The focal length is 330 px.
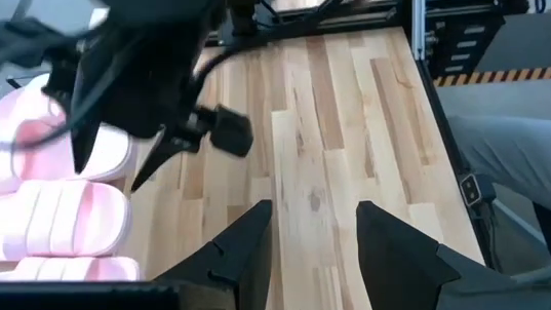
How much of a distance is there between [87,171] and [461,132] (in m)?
0.845

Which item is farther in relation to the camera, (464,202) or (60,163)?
(464,202)

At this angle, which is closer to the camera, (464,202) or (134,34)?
(134,34)

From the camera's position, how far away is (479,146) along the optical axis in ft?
2.718

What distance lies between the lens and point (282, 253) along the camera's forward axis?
1.763ft

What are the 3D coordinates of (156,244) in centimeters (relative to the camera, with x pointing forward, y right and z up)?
(56.3, -19.9, -15.1)

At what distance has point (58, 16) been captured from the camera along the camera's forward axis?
7.417 ft

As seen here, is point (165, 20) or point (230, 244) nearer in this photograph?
point (230, 244)

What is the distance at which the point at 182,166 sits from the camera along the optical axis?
63.3 cm

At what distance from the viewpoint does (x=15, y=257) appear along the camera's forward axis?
367 mm

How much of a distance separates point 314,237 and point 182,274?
50.3 centimetres

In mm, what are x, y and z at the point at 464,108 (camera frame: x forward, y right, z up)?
(1718, 1003, 248)

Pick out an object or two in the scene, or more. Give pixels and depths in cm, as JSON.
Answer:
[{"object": "slides", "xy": [51, 198], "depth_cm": 39.6}]

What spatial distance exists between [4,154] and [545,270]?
1530 millimetres

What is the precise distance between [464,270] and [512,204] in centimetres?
156.3

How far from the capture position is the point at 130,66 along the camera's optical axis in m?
0.233

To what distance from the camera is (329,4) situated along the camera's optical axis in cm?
70.9

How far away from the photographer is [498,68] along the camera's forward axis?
1.751 m
